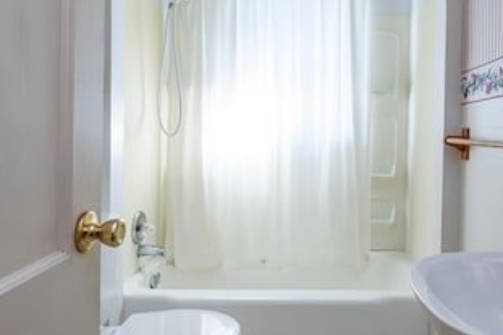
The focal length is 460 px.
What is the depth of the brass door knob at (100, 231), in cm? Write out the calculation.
Edge pixels: (74, 231), (126, 231)
Physical size ≈ 7.7 cm
Size in the image = 126 − 74 = 52 px
Distance = focal length × physical size / size in the image = 460 × 7.7 / 52 = 68.1 cm
